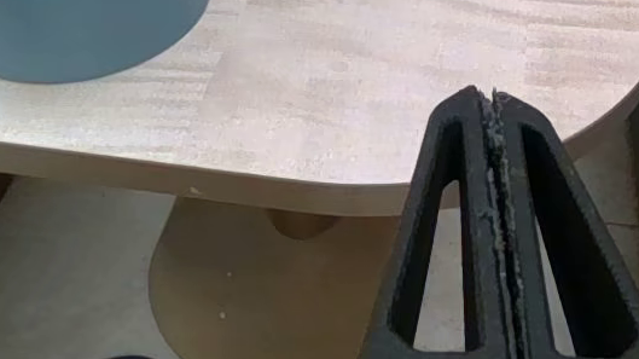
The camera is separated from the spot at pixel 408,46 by 34.6 centimetres.
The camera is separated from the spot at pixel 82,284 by 115.8 centimetres.
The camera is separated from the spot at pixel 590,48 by 34.0 centimetres.
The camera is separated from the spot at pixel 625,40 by 34.2 centimetres.
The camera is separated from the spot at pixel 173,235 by 119.4 centimetres.
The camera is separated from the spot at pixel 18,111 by 33.1 centimetres.
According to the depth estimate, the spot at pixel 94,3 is 31.5 centimetres from the camera.
